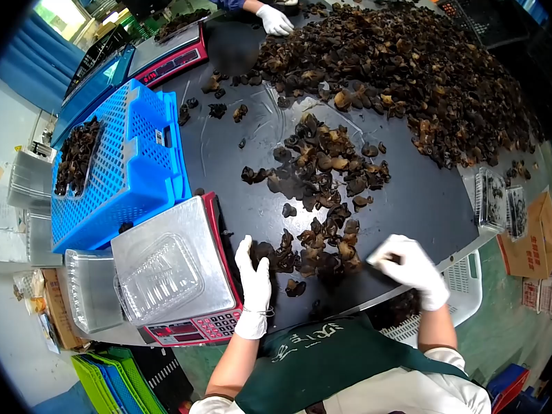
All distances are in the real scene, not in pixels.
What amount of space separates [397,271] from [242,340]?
28.1cm

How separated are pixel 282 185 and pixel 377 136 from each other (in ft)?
0.862

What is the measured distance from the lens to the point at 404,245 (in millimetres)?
291

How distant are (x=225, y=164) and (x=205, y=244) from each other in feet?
0.716

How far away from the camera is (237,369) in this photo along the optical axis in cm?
29.1

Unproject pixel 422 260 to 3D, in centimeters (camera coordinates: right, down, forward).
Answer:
(22.9, 8.5, 26.7)

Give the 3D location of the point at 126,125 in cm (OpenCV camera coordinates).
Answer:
(-35.0, -19.0, 37.7)

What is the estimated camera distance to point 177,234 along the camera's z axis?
0.376 metres

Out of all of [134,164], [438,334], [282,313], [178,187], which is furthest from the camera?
[178,187]

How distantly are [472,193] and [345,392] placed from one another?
559 mm

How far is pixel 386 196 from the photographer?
0.429m

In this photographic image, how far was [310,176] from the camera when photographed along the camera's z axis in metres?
0.428

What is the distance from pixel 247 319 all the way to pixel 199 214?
207mm

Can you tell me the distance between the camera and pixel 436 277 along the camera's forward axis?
25.0 cm

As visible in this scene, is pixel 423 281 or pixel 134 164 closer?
pixel 423 281

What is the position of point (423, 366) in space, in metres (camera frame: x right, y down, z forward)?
(0.191, 0.211, 0.166)

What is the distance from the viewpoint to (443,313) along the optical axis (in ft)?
0.787

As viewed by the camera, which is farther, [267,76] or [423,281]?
[267,76]

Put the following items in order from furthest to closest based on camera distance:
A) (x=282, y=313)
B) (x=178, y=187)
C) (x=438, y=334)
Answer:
(x=178, y=187) → (x=282, y=313) → (x=438, y=334)

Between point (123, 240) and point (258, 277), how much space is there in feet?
1.086

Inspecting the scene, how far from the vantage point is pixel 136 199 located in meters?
0.401

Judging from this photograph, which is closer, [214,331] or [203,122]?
[214,331]

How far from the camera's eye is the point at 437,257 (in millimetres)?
385
